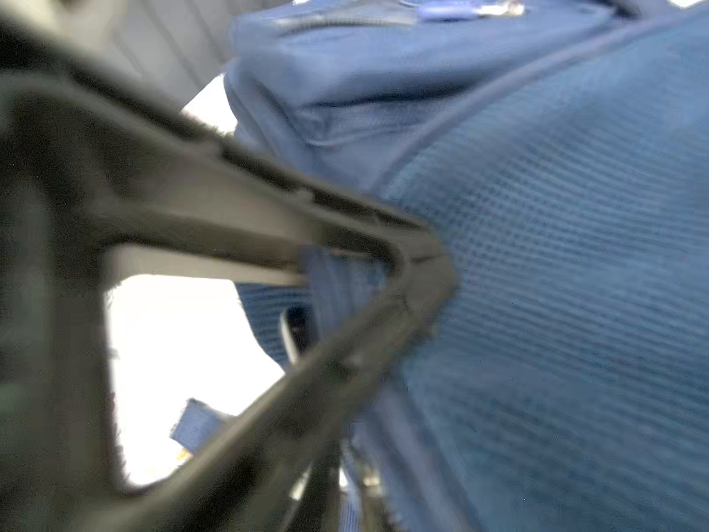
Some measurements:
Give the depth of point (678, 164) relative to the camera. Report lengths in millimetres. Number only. 60
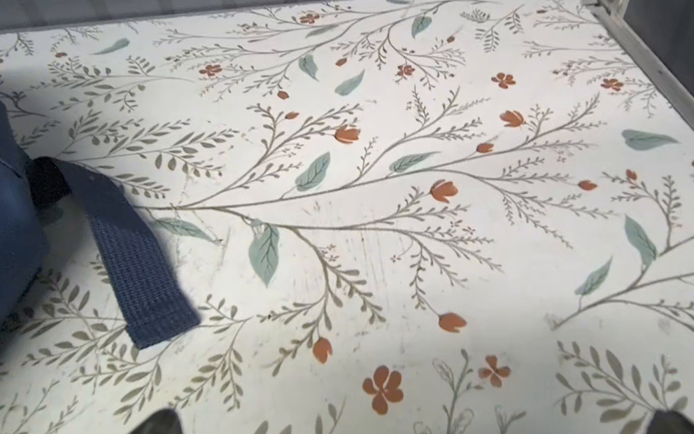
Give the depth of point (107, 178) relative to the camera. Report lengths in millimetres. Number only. 297
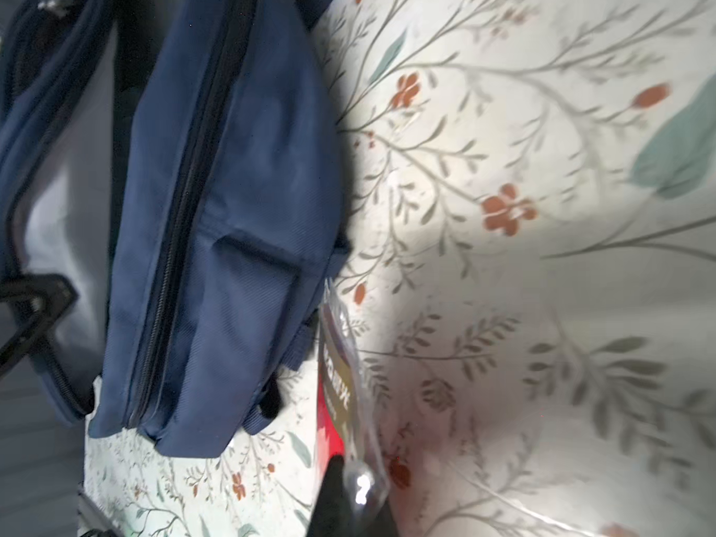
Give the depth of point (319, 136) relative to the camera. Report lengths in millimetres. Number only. 165
